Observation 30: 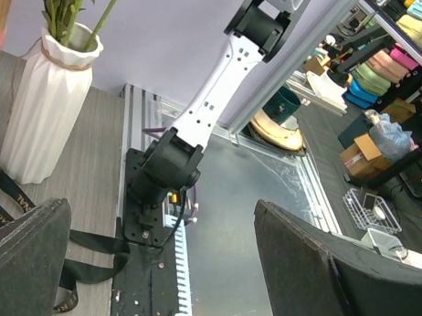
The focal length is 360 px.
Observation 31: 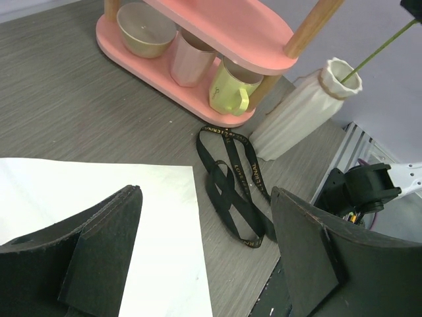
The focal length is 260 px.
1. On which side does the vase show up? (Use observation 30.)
Left.
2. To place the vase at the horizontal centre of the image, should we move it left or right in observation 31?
Left.
